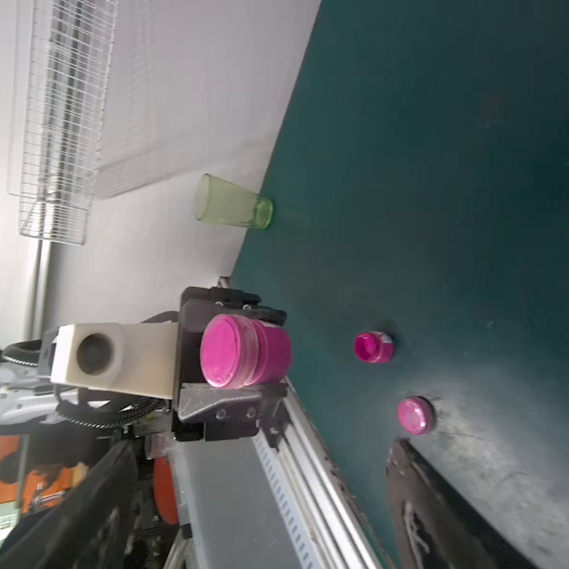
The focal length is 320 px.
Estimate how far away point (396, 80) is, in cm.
42.1
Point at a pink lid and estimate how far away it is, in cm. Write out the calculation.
Position in the image: (415, 409)
Opposite edges: (398, 420), (433, 411)
Size in the image = √((433 − 398)² + (420 − 411)²) = 36 px
True size ≈ 3.5 cm
Depth = focal length × true size / size in the image = 320 × 3.5 / 36 = 31.1 cm
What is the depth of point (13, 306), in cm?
73.3
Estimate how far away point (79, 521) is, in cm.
7.6
